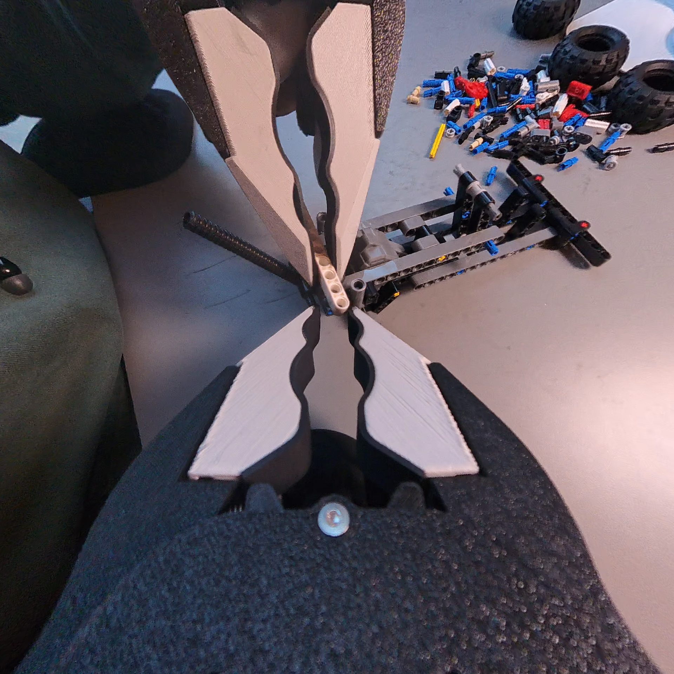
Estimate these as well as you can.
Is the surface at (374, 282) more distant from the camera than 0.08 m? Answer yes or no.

Yes

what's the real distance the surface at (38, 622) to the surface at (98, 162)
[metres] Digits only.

0.343

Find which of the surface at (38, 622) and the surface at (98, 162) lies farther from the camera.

surface at (98, 162)

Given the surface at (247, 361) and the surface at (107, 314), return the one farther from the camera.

surface at (107, 314)

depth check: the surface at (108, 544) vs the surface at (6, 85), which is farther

surface at (6, 85)

